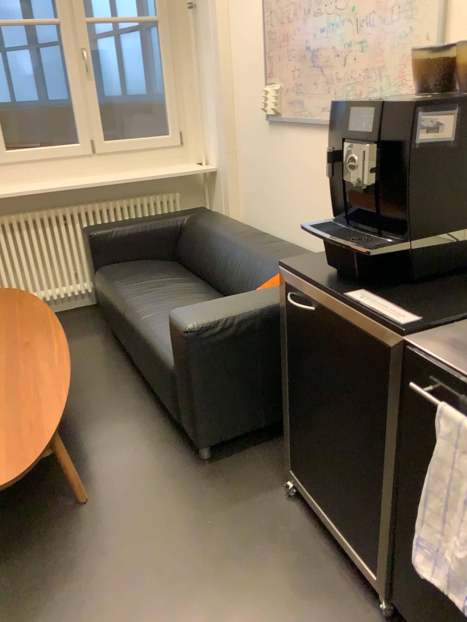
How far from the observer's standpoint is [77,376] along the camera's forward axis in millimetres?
2797

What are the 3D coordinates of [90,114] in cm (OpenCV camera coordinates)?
(-93, -124, 338)

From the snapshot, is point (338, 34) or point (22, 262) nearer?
point (338, 34)

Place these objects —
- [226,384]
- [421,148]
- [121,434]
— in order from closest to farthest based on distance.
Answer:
[421,148]
[226,384]
[121,434]

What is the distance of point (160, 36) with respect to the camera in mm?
3367

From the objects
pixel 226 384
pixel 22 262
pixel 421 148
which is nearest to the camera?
pixel 421 148

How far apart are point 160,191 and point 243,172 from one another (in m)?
0.69

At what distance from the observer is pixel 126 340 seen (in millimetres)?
2688

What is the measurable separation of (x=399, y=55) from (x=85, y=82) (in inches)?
88.6

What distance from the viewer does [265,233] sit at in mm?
2928

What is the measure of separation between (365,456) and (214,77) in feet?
8.68

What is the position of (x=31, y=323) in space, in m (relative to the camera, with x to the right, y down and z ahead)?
(-0.98, 0.09, 2.53)

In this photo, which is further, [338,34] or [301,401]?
[338,34]

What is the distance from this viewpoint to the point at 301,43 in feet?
7.26

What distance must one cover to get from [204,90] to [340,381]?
8.40 ft

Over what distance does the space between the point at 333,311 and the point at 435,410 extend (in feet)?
1.33

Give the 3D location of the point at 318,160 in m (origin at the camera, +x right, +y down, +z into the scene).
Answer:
(0.38, -0.64, 2.31)

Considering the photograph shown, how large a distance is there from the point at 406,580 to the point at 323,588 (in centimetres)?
35

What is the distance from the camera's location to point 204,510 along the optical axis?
187 cm

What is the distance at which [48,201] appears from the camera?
10.6 feet

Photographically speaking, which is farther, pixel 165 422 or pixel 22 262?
pixel 22 262

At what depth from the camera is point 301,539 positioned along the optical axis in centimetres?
172

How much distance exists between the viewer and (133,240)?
3260mm
